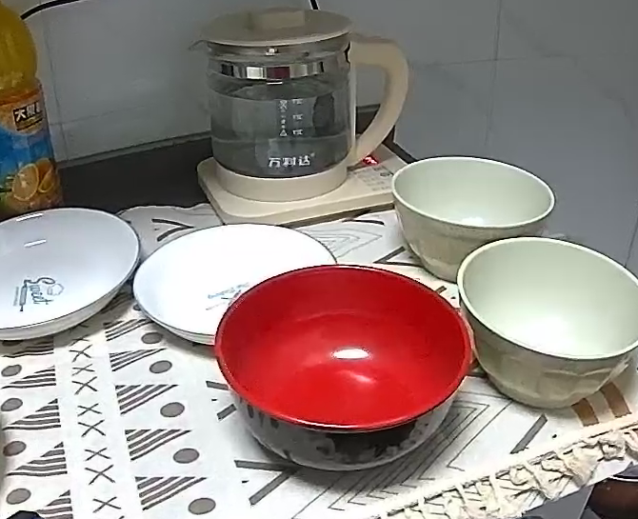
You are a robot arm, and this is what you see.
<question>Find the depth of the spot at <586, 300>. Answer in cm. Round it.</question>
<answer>54 centimeters</answer>
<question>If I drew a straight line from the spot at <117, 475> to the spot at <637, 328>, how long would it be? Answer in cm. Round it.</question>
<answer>38 centimeters</answer>
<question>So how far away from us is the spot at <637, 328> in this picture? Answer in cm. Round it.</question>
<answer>48 centimeters</answer>
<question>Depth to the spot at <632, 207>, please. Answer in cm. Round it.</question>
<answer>120 centimeters</answer>
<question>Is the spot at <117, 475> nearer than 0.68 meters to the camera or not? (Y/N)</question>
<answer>Y</answer>
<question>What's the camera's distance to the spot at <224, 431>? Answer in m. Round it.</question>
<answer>0.48 meters</answer>
